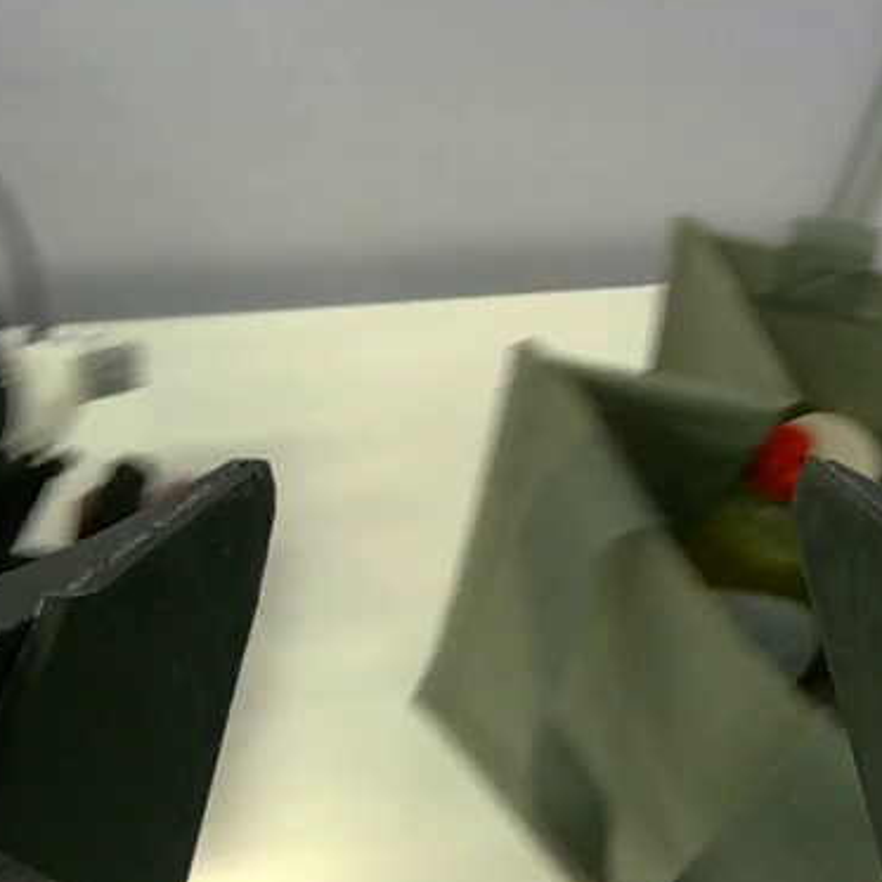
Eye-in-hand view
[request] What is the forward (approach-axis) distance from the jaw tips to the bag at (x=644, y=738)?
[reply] about 0.022m
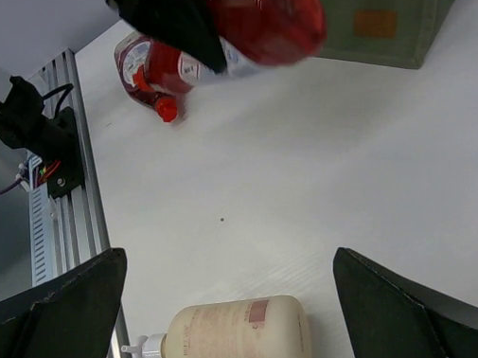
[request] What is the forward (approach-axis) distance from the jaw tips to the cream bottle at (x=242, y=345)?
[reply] about 0.026m
